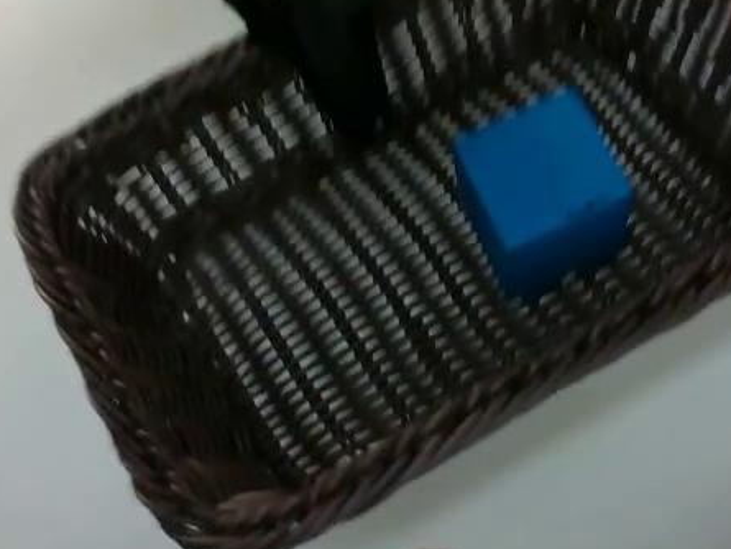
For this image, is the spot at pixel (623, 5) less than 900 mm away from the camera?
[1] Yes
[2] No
[1]
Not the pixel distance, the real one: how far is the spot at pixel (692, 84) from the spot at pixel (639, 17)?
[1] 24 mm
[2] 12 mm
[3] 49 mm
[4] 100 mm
[3]
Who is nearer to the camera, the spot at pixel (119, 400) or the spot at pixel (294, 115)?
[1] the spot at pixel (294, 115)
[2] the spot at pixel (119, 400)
[2]
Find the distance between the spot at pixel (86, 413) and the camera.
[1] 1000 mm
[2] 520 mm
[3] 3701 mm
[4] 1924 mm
[2]
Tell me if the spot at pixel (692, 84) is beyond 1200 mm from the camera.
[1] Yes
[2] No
[2]
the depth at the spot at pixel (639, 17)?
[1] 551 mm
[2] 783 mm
[1]
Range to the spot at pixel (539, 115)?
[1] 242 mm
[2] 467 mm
[2]
